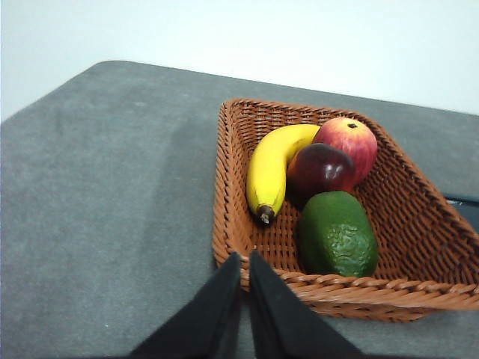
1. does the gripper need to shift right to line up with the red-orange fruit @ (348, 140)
yes
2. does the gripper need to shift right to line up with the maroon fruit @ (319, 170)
yes
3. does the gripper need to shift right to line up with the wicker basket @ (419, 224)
yes
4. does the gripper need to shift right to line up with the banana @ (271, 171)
yes
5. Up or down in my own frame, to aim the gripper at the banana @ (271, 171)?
down
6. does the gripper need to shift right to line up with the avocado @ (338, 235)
yes
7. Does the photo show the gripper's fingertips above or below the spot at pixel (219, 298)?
above
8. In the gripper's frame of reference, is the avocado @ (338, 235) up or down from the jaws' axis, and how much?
5.1 cm down
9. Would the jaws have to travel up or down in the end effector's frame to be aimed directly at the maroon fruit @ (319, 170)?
down
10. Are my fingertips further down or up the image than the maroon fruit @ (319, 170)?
down
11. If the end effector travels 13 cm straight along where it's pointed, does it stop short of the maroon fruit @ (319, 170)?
yes
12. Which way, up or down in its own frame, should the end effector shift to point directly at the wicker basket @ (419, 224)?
down
